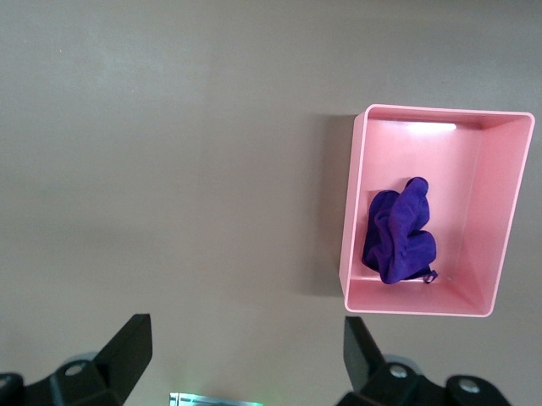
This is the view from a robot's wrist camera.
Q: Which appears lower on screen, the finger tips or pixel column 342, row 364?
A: Pixel column 342, row 364 is lower in the picture.
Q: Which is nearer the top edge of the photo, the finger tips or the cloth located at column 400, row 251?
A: The cloth located at column 400, row 251 is nearer the top of the photo than the finger tips.
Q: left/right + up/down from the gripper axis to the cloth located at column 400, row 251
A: Shift 0.22 m right and 0.06 m down.
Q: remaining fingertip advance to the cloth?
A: Looks like 0.35 m.
